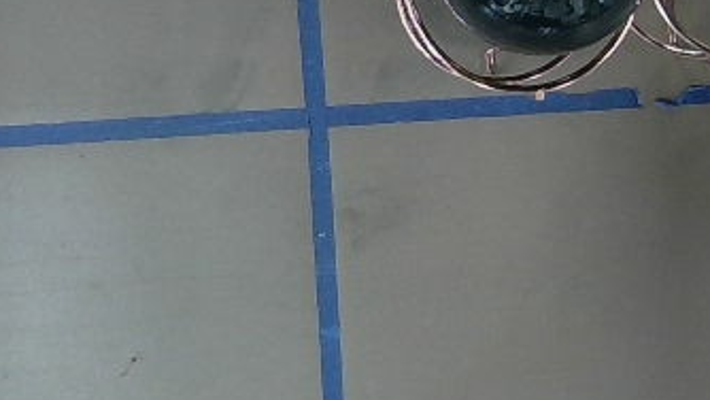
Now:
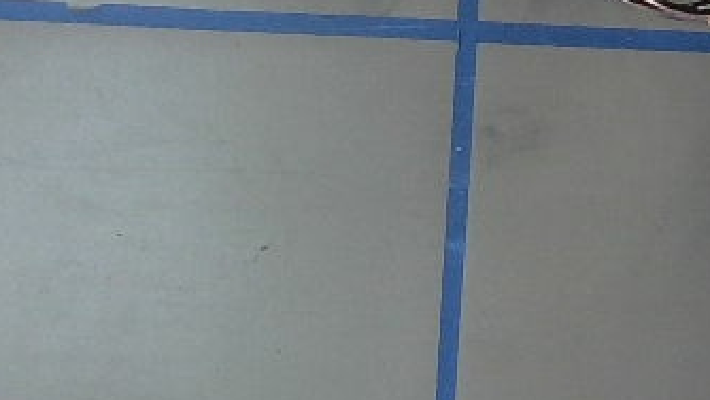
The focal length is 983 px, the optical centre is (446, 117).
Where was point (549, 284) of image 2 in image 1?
[428, 358]
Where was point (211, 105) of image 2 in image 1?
[61, 221]
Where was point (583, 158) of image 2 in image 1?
[446, 229]
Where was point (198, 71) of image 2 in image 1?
[44, 188]
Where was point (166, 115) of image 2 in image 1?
[15, 237]
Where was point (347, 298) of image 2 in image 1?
out of view
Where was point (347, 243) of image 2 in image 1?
[219, 344]
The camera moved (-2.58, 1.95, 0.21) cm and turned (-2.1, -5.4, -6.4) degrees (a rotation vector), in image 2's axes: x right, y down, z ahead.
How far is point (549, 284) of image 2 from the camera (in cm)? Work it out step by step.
In image 1: (428, 358)
Lens distortion: small
With the camera's turn undone = (428, 358) rotated by (2.1, 5.4, 6.4) degrees = (496, 322)
Shift in x = 496 - 549 = -53 px
Pixels from centre = 496 - 446 = 50 px
Depth = (focal length * move right - pixels from centre * move ahead) / shift = (983 * (-2.58) - 50 * 0.21) / (-53) = (-2536.14 - 10.5) / (-53) = -2546.64 / (-53) = 48.0 cm
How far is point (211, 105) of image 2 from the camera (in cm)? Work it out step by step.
In image 1: (61, 221)
Lens distortion: small
With the camera's turn undone = (61, 221) rotated by (2.1, 5.4, 6.4) degrees = (158, 145)
Shift in x = 158 - 211 = -53 px
Pixels from centre = 158 - 446 = -288 px
Depth = (focal length * move right - pixels from centre * move ahead) / shift = (983 * (-2.58) - (-288) * 0.21) / (-53) = (-2536.14 - (-60.48)) / (-53) = -2475.66 / (-53) = 46.7 cm
